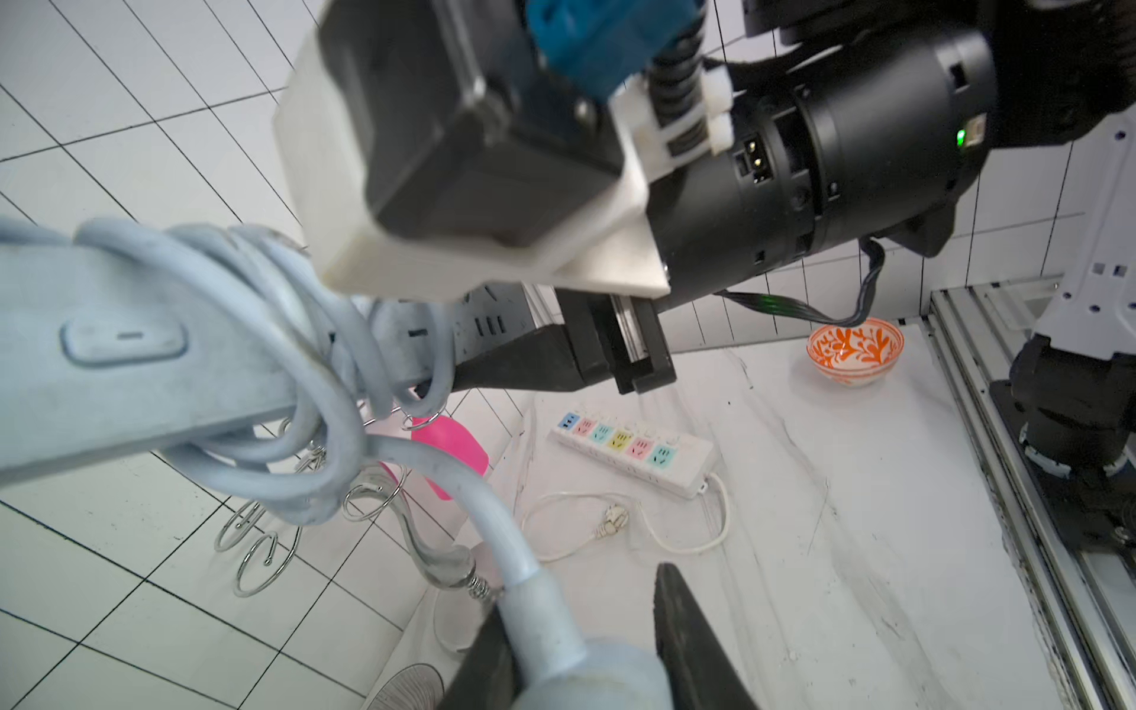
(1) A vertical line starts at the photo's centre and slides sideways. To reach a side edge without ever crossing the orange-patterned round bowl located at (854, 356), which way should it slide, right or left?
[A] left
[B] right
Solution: A
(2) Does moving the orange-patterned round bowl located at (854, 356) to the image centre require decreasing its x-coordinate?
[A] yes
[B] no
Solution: A
